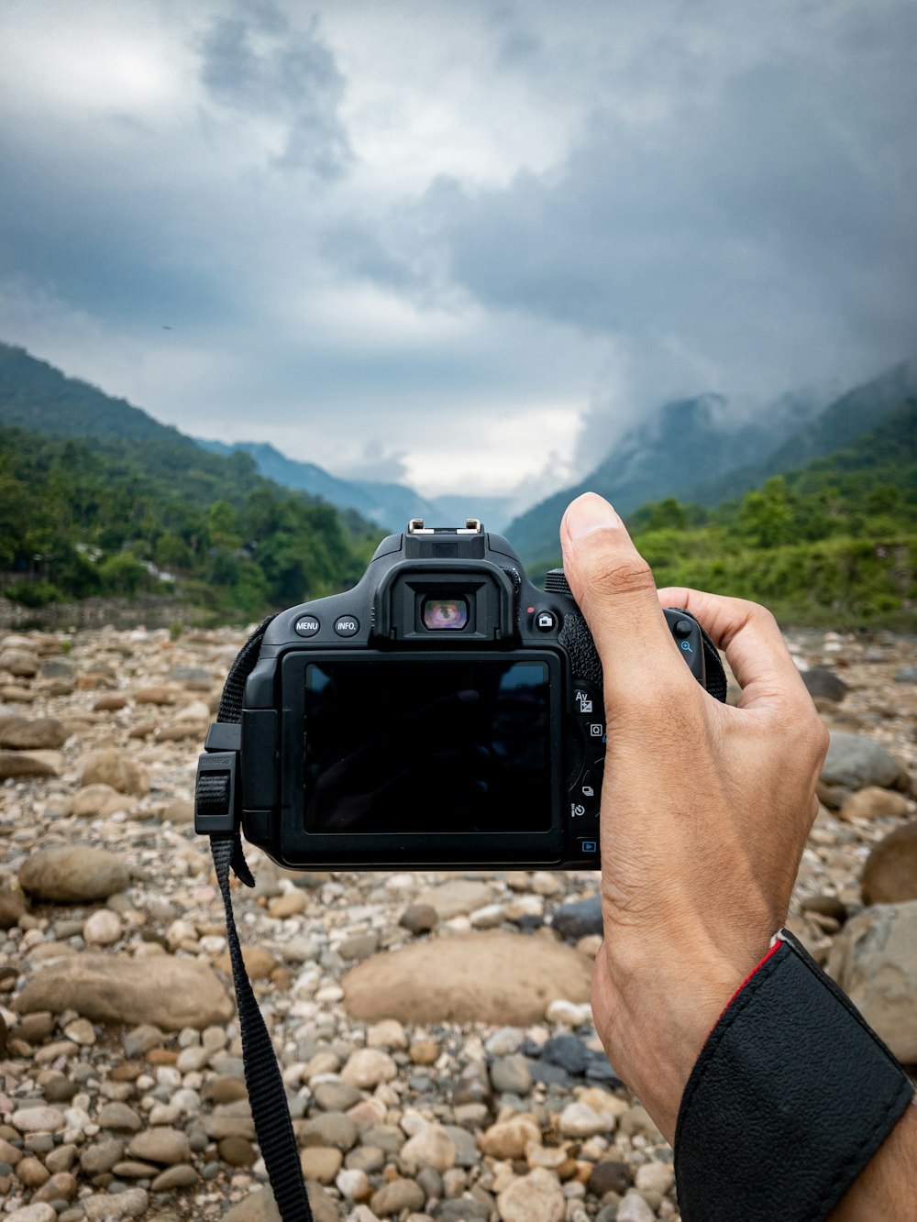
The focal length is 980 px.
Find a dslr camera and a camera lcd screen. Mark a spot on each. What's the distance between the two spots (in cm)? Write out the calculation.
Dslr camera: at (427, 718), depth ≈ 25.0 cm
Camera lcd screen: at (428, 747), depth ≈ 25.0 cm
Offset in the image plane ≈ 0.8 cm
Depth offset = 25.0 − 25.0 = 0.0 cm
Total distance = √(offset in the image plane² + depth offset²) = √(0.8² + 0.0²) = 0.8 cm
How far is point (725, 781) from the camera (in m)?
0.219
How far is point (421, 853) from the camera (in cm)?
25.1
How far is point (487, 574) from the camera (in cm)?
25.6
